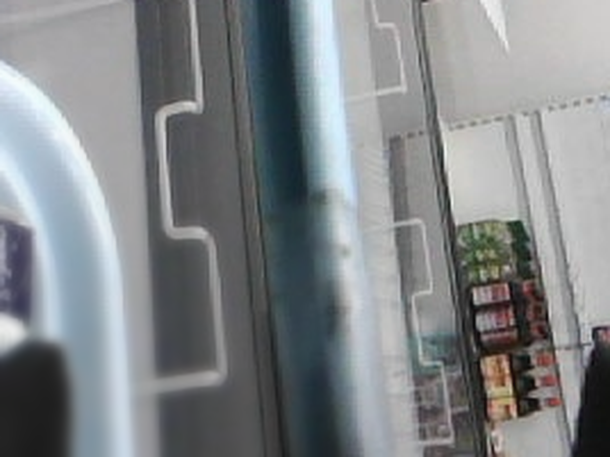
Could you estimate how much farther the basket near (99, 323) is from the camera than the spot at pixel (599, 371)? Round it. 17 centimeters
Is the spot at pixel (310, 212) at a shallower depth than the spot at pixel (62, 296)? yes
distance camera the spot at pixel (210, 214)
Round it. 89 centimeters
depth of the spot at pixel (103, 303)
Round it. 28 centimeters
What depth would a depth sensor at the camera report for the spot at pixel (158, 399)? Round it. 84 centimeters
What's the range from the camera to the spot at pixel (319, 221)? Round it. 12 centimeters
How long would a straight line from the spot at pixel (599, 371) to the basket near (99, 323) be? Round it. 18 centimeters
